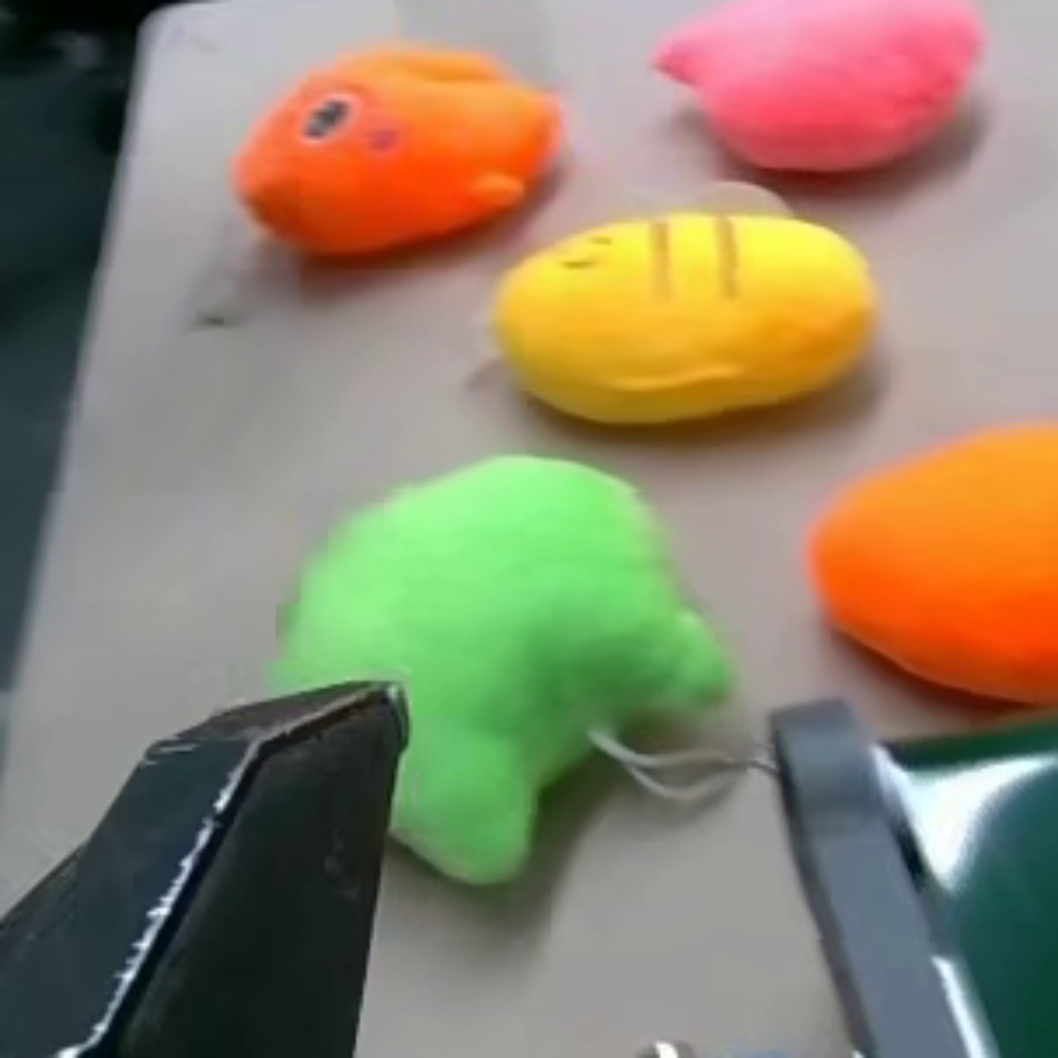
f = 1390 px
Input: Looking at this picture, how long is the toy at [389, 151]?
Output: About 10.7 cm
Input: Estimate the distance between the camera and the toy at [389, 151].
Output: About 42.7 cm
